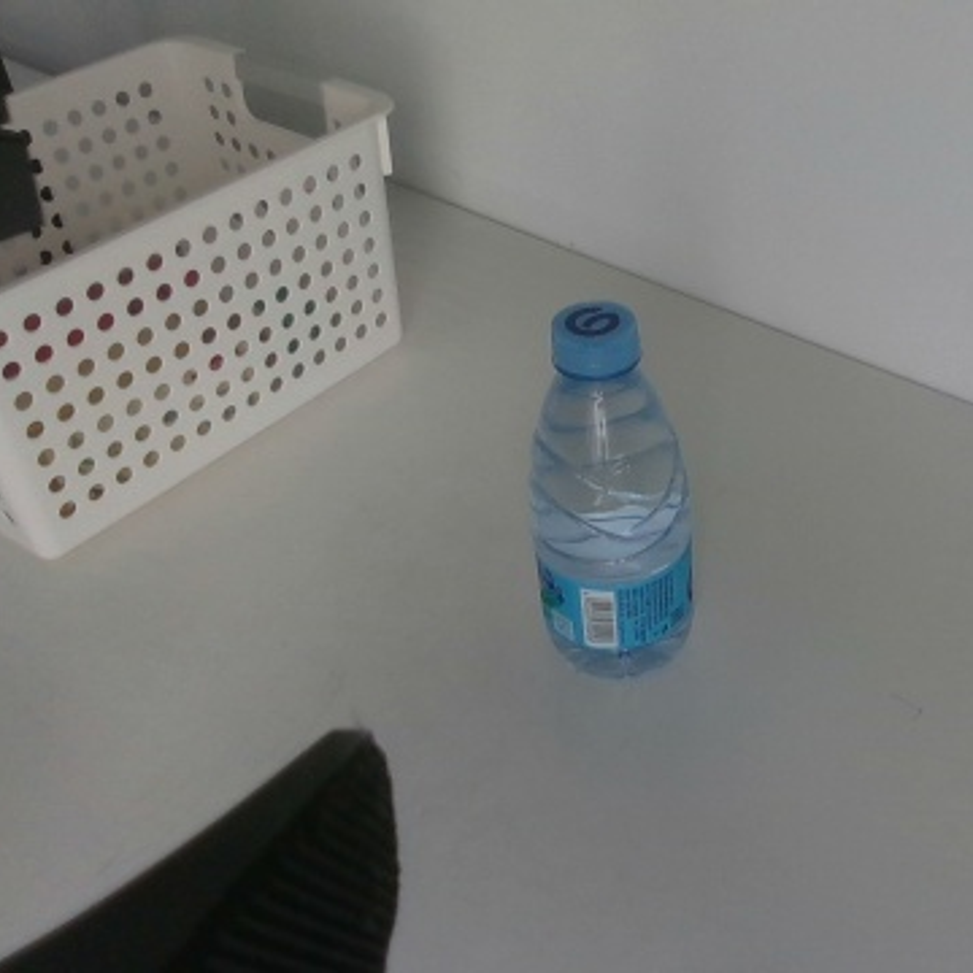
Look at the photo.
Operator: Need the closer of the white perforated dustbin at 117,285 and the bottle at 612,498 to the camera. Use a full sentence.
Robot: Measured from the camera, the closer of the white perforated dustbin at 117,285 and the bottle at 612,498 is the bottle.
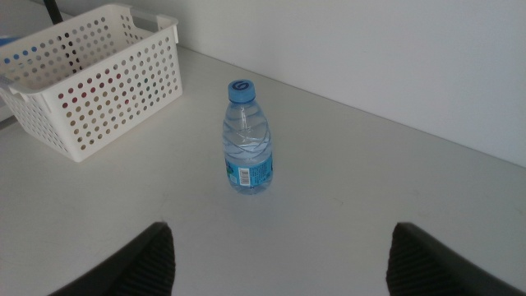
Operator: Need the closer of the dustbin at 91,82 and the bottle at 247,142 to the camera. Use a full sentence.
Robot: Measured from the camera, the closer of the dustbin at 91,82 and the bottle at 247,142 is the bottle.
